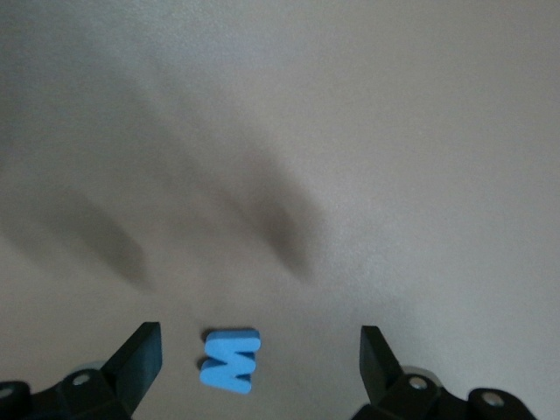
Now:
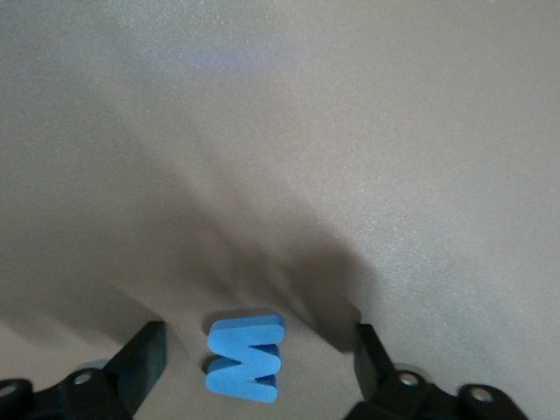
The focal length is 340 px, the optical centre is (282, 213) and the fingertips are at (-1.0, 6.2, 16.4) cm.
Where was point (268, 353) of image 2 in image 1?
[248, 358]
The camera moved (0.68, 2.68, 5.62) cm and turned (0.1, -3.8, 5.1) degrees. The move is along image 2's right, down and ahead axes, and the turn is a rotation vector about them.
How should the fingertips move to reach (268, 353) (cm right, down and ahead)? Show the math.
In image 1: (248, 358)
Lens distortion: small, but the point shifts too little to triangulate reliably
Depth ≈ 13.8 cm
Right of the camera = (x - centre x) · depth / focal length = (268 - 282) · 13.8 / 340 = -0.6 cm
Down from the camera = (y - centre y) · depth / focal length = (353 - 213) · 13.8 / 340 = 5.7 cm
From the fingertips = (right, down, depth) - fingertips = (-0.6, 5.7, 13.8) - (-1.0, 6.2, 16.4) = (0.4, -0.5, -2.6) cm
Between the fingers? maybe
